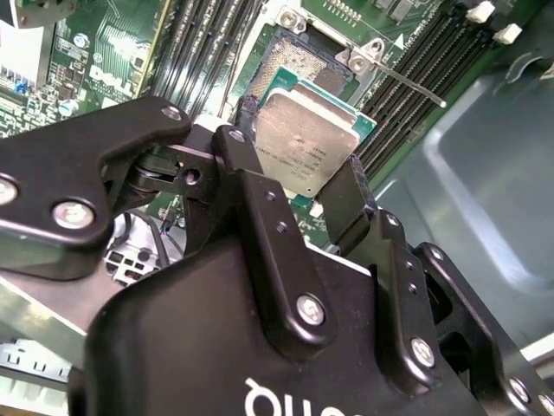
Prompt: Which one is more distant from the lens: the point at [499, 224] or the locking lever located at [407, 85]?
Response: The locking lever located at [407, 85]

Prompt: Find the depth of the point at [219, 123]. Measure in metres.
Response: 0.129 m

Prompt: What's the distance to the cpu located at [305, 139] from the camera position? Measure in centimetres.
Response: 14.5 cm

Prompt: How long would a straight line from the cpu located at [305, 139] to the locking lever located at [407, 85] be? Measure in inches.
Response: 3.9 in

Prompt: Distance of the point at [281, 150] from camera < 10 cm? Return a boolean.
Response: False

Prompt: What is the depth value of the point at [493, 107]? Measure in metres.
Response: 0.189 m

